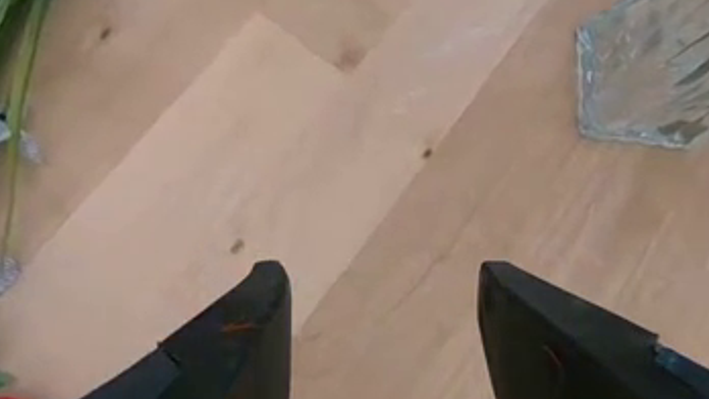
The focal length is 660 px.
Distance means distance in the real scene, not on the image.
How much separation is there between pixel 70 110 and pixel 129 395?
0.217 meters

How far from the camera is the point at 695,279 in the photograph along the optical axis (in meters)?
0.280

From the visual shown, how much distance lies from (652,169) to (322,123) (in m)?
0.143

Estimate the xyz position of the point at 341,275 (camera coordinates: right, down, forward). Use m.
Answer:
(-0.005, 0.029, 0.256)

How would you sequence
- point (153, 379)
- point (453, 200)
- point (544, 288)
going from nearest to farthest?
point (153, 379) < point (544, 288) < point (453, 200)

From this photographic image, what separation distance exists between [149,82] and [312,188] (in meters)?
0.078

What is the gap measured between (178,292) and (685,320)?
0.667 ft

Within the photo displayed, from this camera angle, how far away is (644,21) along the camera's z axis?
0.252m

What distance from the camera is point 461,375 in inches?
10.03

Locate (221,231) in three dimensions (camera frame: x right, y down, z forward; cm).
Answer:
(-5.2, 1.2, 25.2)

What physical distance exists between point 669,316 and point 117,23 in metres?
0.255

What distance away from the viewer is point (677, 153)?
0.957 ft

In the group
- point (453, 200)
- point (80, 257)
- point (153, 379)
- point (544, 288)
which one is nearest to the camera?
point (153, 379)

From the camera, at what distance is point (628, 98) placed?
0.271m

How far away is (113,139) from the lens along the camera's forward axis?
0.831 feet

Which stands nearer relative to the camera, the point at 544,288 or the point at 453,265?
the point at 544,288

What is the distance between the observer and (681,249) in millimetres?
282

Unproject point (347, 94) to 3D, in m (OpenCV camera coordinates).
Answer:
(-0.003, -0.043, 0.273)

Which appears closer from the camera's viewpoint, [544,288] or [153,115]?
[544,288]

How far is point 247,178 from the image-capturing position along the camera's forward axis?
0.848 feet

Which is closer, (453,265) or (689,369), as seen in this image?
(689,369)

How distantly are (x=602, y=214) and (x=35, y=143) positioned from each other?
23.0 cm

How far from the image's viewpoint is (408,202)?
0.875 feet
